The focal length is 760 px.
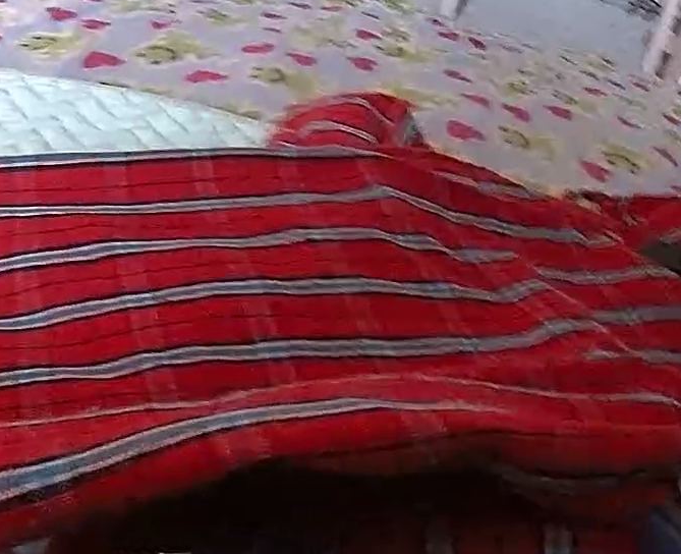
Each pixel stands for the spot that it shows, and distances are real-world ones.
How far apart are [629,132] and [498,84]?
12.9cm

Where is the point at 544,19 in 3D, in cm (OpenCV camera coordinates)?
(50.2, -67.2, 184.2)

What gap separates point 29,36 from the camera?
0.515m

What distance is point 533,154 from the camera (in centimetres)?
50.7

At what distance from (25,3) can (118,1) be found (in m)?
0.095

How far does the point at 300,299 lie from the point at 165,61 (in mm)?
353

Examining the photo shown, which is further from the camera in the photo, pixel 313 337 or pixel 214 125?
pixel 214 125

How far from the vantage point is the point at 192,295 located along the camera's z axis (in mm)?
213

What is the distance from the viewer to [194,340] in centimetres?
20.0

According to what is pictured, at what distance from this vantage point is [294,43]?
2.106ft

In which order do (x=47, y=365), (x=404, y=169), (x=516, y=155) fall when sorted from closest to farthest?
(x=47, y=365)
(x=404, y=169)
(x=516, y=155)

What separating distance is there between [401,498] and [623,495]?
0.051m

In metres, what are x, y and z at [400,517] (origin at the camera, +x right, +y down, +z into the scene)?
(0.012, 0.053, 0.163)

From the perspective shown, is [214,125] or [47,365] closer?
[47,365]

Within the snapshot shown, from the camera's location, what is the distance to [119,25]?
1.933ft

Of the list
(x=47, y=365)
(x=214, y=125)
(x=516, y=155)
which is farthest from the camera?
(x=516, y=155)

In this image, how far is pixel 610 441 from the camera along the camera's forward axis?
0.506 feet

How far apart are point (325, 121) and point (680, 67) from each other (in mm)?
1817

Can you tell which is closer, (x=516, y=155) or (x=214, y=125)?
(x=214, y=125)

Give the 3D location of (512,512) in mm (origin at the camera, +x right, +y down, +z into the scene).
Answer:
(39, 54, 166)

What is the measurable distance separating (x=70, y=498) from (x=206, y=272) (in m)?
0.112

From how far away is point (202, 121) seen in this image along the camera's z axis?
0.385 meters

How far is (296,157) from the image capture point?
0.278 metres
